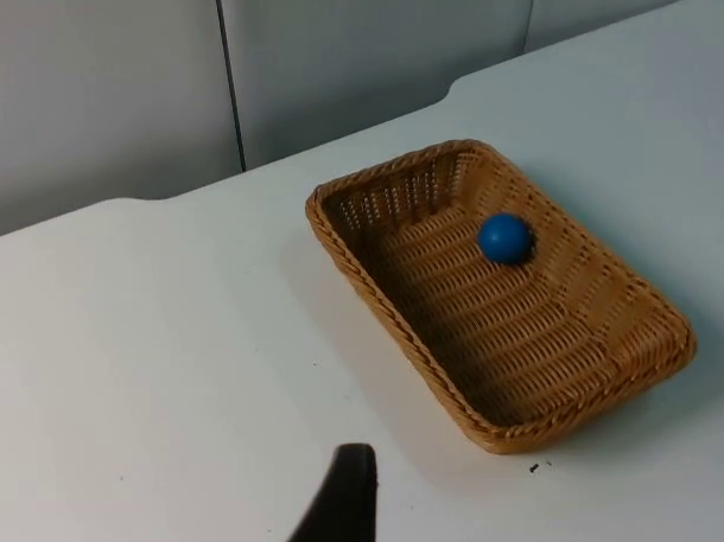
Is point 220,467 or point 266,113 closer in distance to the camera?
point 220,467

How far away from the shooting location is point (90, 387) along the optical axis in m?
0.562

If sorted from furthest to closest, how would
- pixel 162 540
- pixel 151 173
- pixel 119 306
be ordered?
pixel 151 173 → pixel 119 306 → pixel 162 540

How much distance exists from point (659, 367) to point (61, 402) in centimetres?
43.6

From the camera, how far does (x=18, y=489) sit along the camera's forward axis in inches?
19.86

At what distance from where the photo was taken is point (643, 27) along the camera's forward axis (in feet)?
3.085

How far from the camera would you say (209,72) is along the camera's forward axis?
70.8 centimetres

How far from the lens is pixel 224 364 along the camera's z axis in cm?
57.6

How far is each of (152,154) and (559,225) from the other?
0.404 m

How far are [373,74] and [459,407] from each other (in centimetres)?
46.0

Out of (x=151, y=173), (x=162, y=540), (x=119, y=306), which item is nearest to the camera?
(x=162, y=540)

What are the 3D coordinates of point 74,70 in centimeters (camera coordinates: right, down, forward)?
(-24.9, -17.4, 64.1)

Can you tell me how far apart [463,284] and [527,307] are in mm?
57

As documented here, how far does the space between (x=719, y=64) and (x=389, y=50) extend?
0.404m

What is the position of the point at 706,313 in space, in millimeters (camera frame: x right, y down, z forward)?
(289, 36, 614)

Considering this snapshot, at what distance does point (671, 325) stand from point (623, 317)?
0.130 ft

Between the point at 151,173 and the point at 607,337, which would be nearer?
the point at 607,337

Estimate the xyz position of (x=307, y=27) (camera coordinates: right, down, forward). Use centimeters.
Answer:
(-5.4, -24.1, 73.2)

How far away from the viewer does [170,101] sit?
27.85 inches

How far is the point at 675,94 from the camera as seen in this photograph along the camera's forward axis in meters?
0.838

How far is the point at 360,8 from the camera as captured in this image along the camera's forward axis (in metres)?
0.751

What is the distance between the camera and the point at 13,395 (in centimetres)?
55.7

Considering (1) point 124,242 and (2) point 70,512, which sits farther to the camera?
(1) point 124,242
